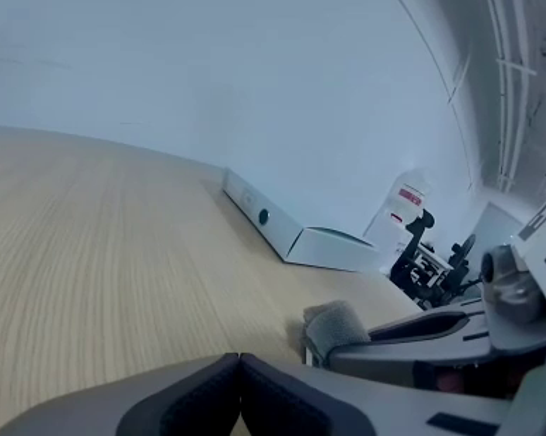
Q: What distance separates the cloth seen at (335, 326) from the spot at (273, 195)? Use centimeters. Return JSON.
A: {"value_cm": 28.6}
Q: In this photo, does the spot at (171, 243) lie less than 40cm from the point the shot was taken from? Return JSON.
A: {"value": true}
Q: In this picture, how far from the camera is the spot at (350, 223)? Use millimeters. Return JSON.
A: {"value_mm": 1655}
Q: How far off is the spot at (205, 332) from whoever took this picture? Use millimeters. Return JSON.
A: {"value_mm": 143}
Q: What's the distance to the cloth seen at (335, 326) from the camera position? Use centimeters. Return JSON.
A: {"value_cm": 13.4}
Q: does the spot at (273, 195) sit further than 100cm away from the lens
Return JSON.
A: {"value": false}
